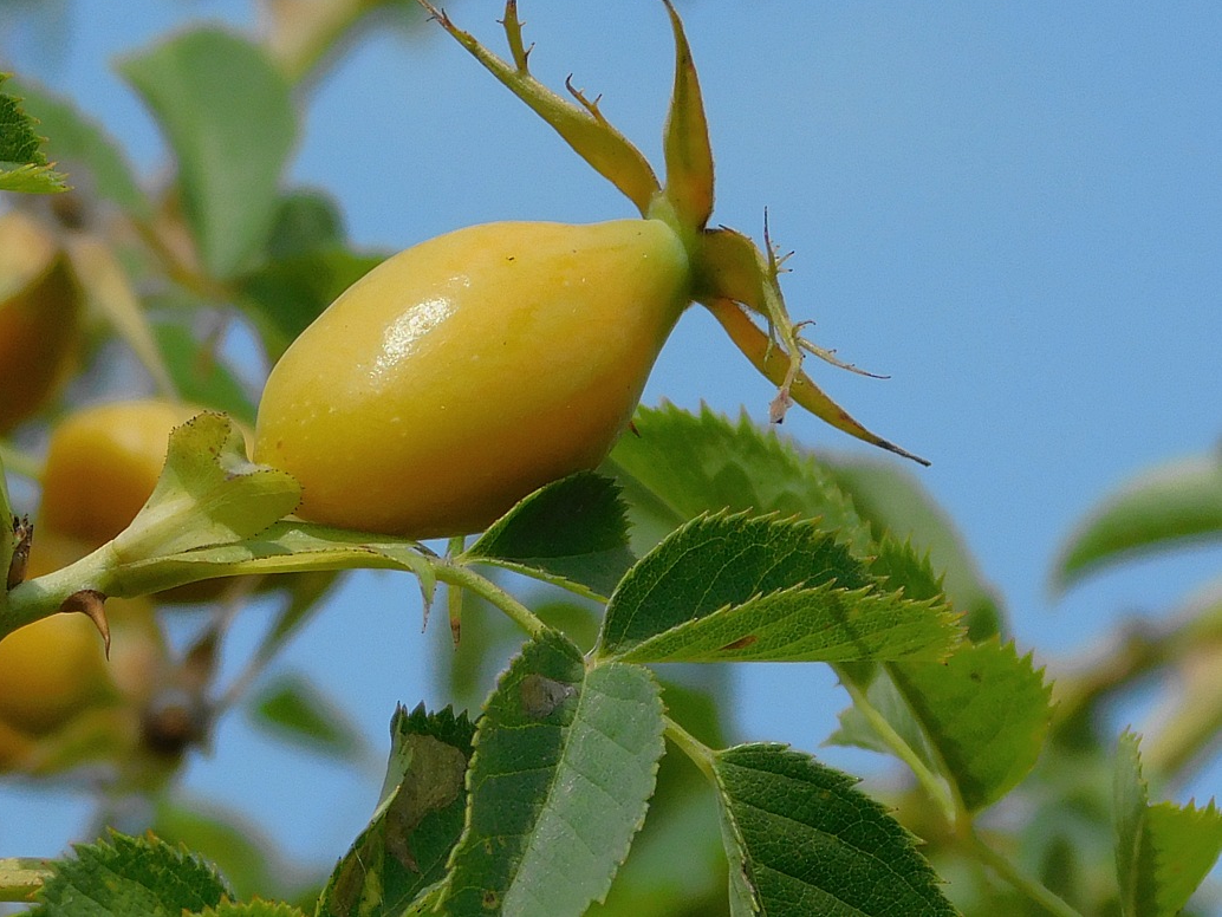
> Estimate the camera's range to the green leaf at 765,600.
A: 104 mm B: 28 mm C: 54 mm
A
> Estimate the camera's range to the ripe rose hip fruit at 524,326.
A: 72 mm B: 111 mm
B
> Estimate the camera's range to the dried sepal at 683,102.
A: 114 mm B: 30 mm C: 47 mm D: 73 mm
A
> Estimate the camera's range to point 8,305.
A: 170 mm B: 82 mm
A
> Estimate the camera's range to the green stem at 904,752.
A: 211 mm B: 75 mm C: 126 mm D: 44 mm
C
